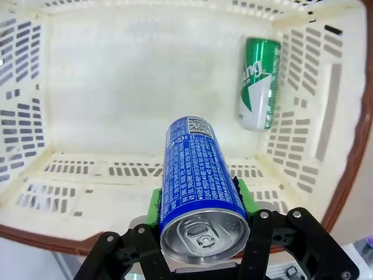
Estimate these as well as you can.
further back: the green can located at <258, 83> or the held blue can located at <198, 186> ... The green can.
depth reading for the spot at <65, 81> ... 28.5 cm.
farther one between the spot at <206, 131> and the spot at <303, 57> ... The spot at <303, 57>.
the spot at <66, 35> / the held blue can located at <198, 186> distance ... 30.8 cm.
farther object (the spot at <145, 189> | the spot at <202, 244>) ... The spot at <145, 189>.
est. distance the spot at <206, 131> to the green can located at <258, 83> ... 13.3 cm.
